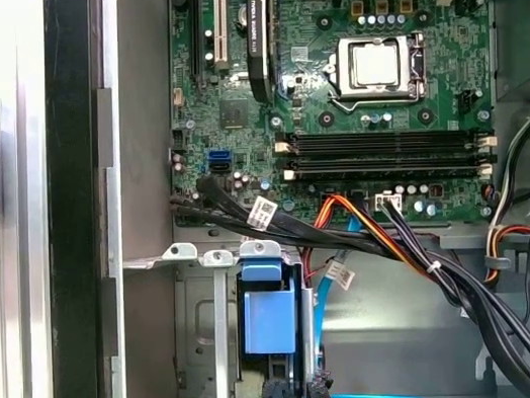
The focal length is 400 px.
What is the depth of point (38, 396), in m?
0.34
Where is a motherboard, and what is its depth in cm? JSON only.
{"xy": [310, 96], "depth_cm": 30.6}
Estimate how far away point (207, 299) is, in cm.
32.4
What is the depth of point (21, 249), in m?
0.34
